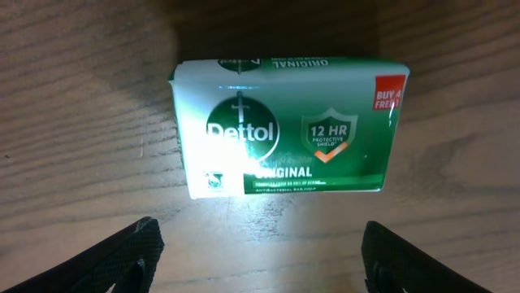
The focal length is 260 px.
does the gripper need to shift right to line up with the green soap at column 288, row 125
Yes
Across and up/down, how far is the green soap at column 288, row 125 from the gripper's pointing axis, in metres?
0.012 right and 0.036 up
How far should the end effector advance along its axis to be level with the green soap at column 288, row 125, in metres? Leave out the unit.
0.022
